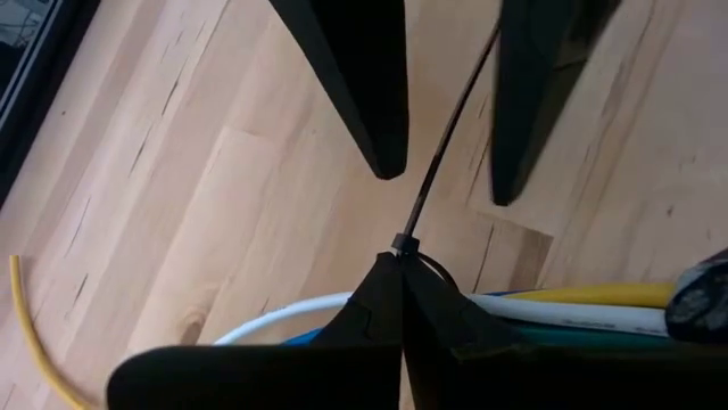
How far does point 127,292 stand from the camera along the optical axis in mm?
207

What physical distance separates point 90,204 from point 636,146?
0.969 ft

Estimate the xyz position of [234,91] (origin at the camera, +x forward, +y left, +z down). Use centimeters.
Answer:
(20.8, 7.5, -6.6)

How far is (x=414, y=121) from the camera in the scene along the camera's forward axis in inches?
6.34

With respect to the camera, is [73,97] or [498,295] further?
[73,97]

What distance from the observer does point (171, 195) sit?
21.0cm

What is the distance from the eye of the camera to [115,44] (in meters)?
0.265

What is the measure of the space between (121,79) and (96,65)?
0.037 meters

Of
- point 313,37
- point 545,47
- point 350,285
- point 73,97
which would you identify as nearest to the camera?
point 545,47

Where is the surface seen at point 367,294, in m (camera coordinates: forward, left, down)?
(0.077, 0.000, 0.018)

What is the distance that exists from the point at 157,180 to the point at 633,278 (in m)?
0.236

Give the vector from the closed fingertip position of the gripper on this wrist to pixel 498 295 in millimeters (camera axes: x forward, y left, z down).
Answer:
(21, -37, 12)

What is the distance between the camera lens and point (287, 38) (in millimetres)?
201

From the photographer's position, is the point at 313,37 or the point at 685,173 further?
the point at 685,173

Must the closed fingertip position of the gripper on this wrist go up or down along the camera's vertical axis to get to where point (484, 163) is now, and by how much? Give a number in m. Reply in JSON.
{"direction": "up", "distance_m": 0.037}

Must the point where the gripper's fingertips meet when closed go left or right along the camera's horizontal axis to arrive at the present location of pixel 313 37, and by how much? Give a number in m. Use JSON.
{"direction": "left", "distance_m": 0.024}

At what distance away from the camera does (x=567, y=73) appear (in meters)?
0.071

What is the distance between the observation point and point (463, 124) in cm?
15.2

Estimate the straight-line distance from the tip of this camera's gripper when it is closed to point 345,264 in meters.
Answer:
0.054

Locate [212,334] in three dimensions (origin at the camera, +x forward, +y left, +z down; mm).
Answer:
(178, 75, 61)

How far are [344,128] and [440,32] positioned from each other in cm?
6.1

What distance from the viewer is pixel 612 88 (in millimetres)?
133

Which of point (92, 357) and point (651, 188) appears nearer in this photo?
point (651, 188)

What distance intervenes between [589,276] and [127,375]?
13.3 centimetres

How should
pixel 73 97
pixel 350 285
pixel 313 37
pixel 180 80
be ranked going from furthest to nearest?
pixel 73 97, pixel 180 80, pixel 350 285, pixel 313 37

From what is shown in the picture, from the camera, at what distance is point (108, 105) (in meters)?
0.252

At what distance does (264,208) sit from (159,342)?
0.090m
